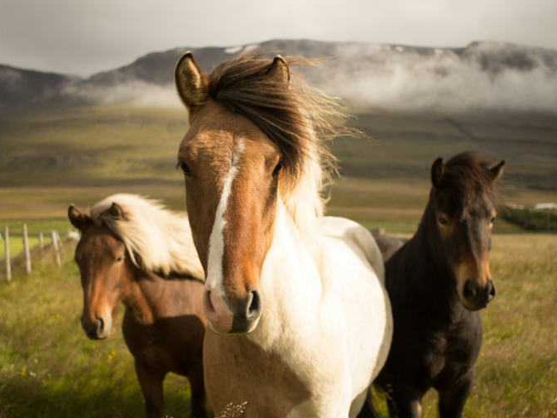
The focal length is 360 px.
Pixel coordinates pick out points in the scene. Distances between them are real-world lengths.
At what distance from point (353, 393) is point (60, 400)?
3.45 meters

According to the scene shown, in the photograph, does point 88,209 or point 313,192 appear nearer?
point 313,192

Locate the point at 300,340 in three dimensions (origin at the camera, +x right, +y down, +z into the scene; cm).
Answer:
(10, 62, 172)

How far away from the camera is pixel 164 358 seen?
3.45 meters

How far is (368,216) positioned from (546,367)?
69.4 m

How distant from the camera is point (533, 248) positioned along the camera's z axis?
17.9 m

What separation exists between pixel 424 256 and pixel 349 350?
130cm

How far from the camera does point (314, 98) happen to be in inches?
73.0

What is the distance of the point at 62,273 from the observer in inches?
471

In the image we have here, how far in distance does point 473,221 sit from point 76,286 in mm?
10394

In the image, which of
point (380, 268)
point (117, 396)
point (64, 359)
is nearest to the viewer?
point (380, 268)

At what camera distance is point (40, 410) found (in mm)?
3736

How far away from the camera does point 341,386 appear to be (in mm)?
1861

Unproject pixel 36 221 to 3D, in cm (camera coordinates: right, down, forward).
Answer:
(-3029, 153, 4492)

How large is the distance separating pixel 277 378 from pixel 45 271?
41.9 feet

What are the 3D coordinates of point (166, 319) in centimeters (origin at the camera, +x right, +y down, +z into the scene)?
(-109, 107, 352)

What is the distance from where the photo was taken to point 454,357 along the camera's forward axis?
2812mm

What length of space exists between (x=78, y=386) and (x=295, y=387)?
3.70 metres

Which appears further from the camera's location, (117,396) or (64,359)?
(64,359)

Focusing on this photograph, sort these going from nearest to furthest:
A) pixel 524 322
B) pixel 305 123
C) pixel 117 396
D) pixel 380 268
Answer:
1. pixel 305 123
2. pixel 380 268
3. pixel 117 396
4. pixel 524 322

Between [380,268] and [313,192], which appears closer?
[313,192]

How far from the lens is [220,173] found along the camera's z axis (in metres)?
1.39

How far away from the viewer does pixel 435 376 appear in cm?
280
